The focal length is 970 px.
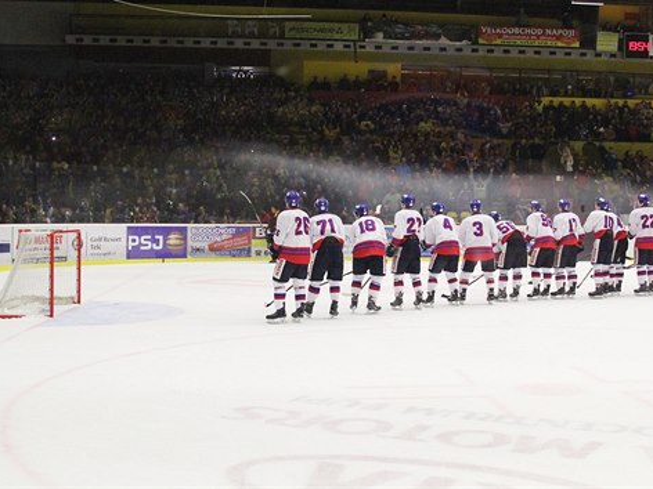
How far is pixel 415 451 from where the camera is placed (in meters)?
4.44

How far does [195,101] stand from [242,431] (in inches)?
737

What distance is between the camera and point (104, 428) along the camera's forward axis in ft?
16.0

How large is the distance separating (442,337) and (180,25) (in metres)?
18.5

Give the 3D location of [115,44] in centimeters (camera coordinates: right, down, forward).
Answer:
(-531, -503, 2443)

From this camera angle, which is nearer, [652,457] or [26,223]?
[652,457]

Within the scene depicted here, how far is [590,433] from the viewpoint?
15.8ft

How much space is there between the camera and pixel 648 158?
969 inches

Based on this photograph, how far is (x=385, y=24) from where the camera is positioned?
2463 cm

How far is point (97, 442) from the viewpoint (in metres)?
4.58

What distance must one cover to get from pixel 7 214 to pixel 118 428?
11.7 meters

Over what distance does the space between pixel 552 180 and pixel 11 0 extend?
14.7 meters

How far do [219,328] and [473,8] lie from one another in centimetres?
1952

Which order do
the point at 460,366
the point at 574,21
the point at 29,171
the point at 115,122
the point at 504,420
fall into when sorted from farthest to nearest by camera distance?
the point at 574,21 → the point at 115,122 → the point at 29,171 → the point at 460,366 → the point at 504,420

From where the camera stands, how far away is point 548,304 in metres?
12.0

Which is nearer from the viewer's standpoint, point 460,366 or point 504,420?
point 504,420

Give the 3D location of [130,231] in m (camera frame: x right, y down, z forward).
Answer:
(-3.60, -0.24, 17.85)

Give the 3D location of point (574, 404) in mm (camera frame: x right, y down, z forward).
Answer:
(1439, 926, 5580)

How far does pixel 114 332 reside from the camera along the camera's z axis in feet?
28.9

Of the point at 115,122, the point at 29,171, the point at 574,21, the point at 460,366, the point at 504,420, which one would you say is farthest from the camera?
the point at 574,21

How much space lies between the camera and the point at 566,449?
4.46 metres

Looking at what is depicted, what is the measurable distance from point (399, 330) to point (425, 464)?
5036 millimetres

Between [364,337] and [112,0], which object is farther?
[112,0]
